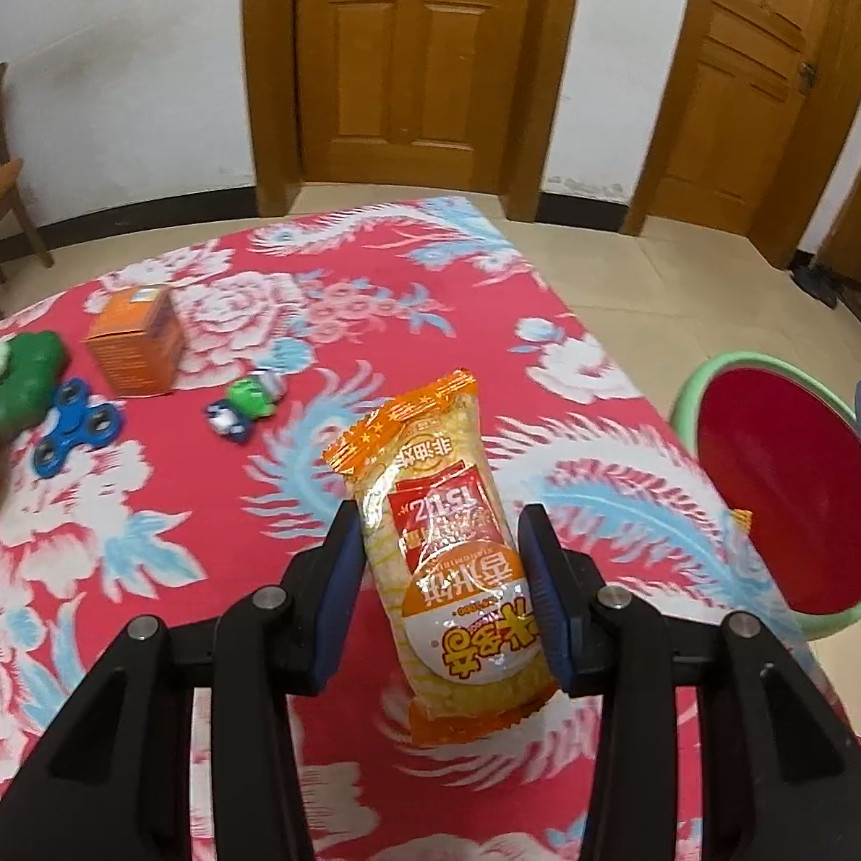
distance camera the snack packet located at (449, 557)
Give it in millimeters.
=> 102 millimeters
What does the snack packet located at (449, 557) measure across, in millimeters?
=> 36 millimeters
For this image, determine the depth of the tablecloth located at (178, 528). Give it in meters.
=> 0.177 meters
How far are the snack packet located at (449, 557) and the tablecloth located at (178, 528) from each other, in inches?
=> 5.9 inches
